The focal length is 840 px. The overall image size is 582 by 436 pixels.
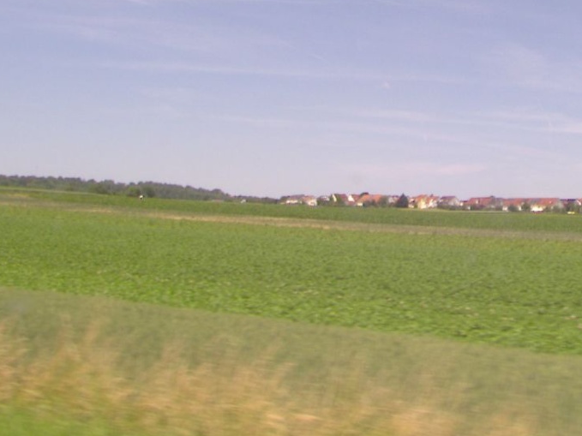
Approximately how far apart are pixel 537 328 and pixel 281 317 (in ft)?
20.3

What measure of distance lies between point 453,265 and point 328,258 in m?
6.20

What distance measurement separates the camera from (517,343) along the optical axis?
55.3ft

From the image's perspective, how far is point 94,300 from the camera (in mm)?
21790

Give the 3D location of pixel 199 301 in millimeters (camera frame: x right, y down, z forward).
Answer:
(-2314, 2110, 23172)

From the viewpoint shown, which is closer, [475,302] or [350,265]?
[475,302]

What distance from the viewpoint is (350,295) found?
25.5m

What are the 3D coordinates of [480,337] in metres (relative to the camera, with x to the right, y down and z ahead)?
(4.07, 2.49, 17.80)

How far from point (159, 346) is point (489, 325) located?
28.7ft

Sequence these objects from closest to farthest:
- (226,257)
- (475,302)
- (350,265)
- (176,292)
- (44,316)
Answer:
(44,316) < (475,302) < (176,292) < (350,265) < (226,257)

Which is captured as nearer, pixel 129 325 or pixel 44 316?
pixel 129 325

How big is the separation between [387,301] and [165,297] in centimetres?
607

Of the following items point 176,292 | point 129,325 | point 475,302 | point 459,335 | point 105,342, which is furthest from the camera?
point 176,292

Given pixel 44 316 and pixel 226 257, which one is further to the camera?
pixel 226 257

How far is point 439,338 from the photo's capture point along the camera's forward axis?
53.7 feet

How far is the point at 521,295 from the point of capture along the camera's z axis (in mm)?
26488

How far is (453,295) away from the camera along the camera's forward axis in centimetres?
2715

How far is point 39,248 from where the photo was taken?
1718 inches

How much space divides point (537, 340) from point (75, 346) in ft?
29.4

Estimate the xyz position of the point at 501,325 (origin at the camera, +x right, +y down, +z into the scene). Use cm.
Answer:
(494, 245, 1945)

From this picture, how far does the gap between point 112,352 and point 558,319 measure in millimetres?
11617

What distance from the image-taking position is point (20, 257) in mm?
37660

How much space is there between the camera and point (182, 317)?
19.4m
